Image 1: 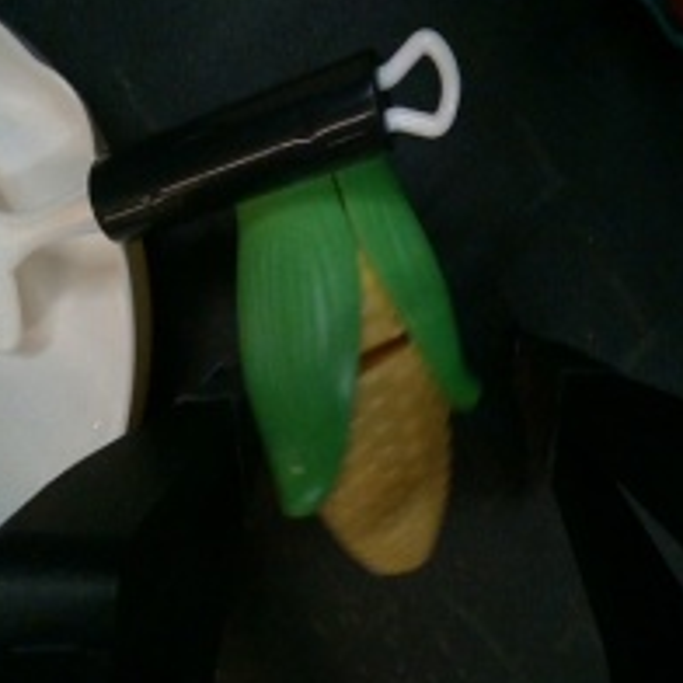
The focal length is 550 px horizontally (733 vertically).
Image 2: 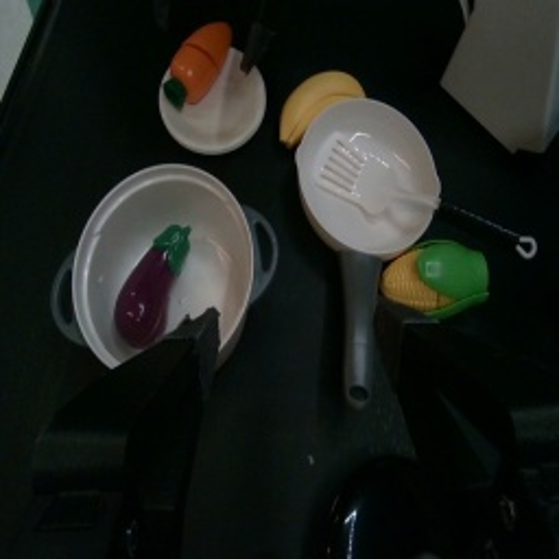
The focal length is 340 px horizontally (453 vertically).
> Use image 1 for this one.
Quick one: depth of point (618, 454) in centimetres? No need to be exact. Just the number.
10
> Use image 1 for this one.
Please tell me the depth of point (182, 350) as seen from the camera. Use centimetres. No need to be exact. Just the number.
16
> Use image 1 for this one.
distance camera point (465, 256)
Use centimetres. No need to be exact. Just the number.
15
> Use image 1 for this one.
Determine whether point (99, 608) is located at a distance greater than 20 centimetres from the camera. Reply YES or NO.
NO
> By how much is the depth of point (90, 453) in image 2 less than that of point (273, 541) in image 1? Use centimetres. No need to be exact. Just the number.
9
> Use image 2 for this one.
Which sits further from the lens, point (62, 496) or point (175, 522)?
point (175, 522)
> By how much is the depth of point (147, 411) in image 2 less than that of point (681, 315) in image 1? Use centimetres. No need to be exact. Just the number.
7
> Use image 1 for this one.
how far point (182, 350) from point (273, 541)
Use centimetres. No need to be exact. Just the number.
5
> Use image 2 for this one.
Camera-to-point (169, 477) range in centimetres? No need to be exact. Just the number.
10
